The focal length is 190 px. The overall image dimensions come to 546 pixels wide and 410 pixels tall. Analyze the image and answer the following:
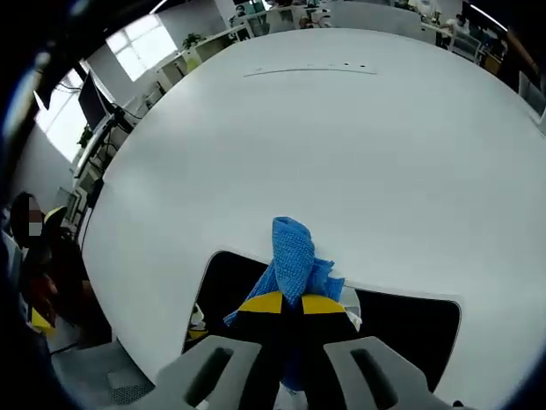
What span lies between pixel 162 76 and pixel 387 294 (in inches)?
199.87

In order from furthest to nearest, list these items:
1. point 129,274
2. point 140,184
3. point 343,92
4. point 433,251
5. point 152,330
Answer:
point 140,184, point 343,92, point 129,274, point 152,330, point 433,251

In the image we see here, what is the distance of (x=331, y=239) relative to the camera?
5.58 inches

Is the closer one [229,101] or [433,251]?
[433,251]

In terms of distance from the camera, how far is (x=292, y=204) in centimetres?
16.7

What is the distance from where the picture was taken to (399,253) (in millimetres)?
118

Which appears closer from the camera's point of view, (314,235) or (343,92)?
(314,235)

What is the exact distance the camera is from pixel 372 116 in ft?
0.63

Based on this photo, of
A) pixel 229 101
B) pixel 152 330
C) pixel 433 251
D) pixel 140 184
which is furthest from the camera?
pixel 229 101

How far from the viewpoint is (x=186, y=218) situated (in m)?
0.20

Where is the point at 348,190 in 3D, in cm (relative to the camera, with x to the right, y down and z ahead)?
(6.8, -1.3, 15.7)

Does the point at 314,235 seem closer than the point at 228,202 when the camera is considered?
Yes

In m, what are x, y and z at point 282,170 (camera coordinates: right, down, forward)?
(0.010, -0.036, 0.189)

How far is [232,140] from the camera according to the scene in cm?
23.9

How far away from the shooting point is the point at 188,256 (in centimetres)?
17.4

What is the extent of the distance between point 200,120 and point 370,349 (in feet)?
1.25

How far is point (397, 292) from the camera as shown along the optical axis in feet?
0.34

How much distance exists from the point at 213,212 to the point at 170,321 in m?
0.13

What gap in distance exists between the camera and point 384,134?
0.574 ft

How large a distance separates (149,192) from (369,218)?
0.31 m

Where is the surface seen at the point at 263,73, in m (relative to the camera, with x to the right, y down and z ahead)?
(-0.026, -0.299, 0.343)

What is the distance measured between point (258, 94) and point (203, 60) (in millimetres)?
3632

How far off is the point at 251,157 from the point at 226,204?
0.207 feet
